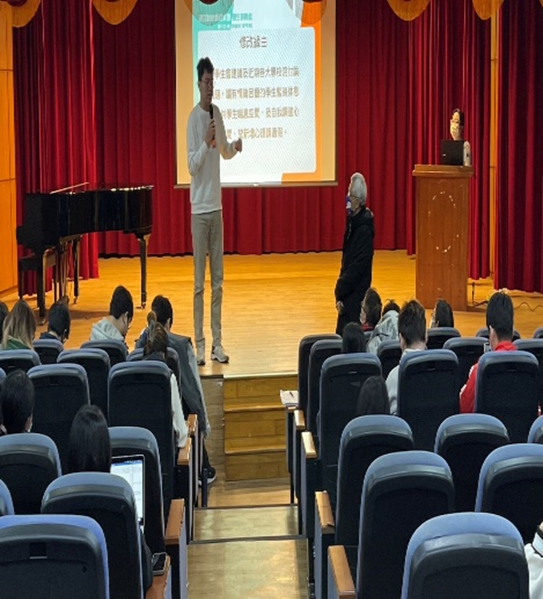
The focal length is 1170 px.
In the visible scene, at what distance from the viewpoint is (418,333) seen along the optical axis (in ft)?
17.0

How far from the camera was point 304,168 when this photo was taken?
12.5 m

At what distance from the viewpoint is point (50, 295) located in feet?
36.8

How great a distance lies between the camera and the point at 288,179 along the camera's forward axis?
12398mm

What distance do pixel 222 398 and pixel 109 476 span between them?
4998mm

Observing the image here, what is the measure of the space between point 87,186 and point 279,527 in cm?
576

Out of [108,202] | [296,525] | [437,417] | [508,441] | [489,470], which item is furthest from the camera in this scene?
[108,202]

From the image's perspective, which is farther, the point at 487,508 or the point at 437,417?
the point at 437,417

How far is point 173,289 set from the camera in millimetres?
11227

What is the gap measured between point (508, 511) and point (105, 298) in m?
8.12

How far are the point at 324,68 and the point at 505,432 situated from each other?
9.38 metres

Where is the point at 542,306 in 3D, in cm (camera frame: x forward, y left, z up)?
(1027, -237, -6)

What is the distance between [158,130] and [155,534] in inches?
403

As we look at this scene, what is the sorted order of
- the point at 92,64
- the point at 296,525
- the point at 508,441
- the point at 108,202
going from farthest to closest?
the point at 92,64
the point at 108,202
the point at 296,525
the point at 508,441

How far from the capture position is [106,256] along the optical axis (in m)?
13.7

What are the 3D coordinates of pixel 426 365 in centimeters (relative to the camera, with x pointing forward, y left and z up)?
(464, -61, -26)

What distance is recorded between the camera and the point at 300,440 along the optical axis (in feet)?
18.3

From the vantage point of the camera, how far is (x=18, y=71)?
1132cm

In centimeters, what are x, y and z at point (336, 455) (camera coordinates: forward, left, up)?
(481, -27, -64)

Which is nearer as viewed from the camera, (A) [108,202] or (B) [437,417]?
(B) [437,417]

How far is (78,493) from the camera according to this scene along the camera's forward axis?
9.07 ft

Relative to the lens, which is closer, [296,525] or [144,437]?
[144,437]

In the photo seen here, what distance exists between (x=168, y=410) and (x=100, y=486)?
2100 millimetres
